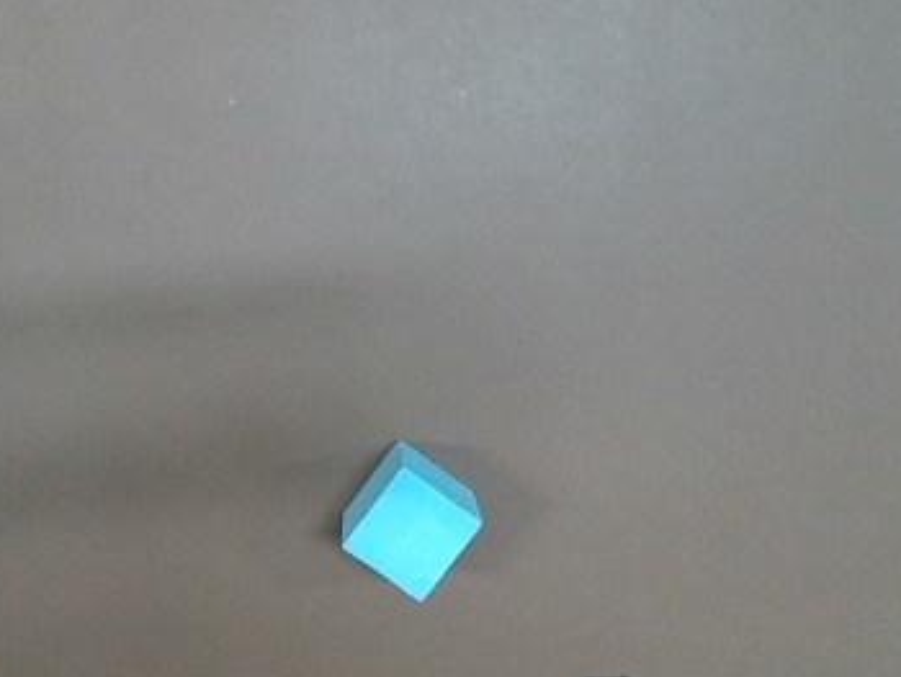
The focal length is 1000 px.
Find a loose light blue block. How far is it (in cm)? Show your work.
Pixel: (410, 523)
Opposite edges: (364, 487), (458, 558)
Size in pixels = √((458 - 364)² + (558 - 487)²) = 118 px
True size ≈ 6.9 cm
Distance = focal length · true size / size in pixels = 1000 · 6.9 / 118 = 58.5 cm
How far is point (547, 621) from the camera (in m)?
0.644
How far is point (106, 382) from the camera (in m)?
0.621
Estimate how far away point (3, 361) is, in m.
0.619
